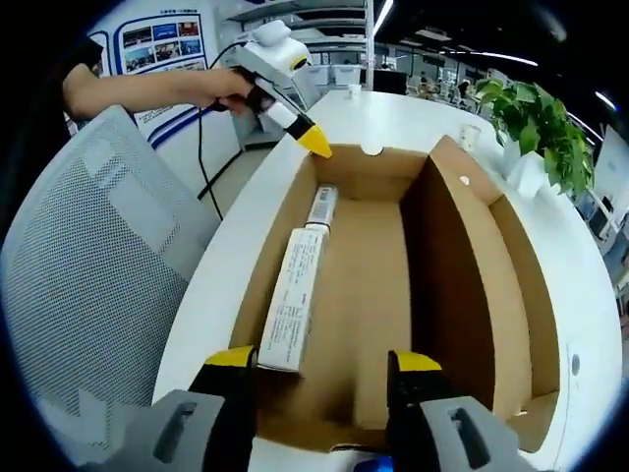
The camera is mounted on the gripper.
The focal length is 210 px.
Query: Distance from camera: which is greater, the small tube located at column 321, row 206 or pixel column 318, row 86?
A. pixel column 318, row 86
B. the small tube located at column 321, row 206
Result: A.
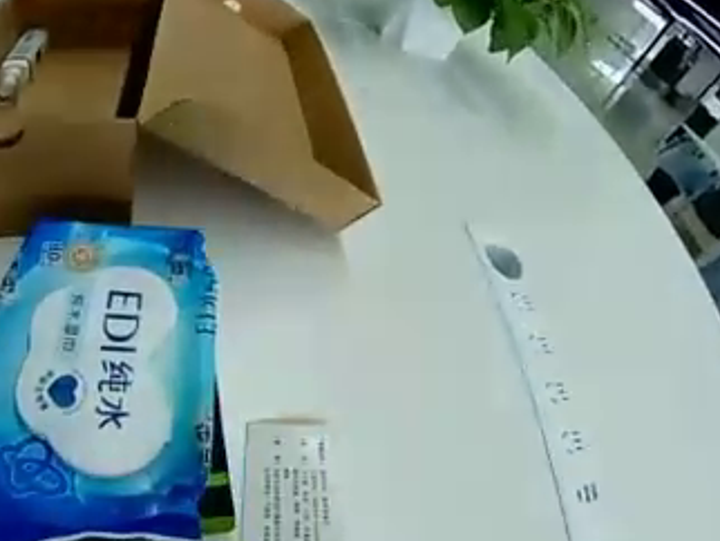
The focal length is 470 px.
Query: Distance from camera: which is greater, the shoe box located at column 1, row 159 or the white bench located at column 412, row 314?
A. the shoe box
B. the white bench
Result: B.
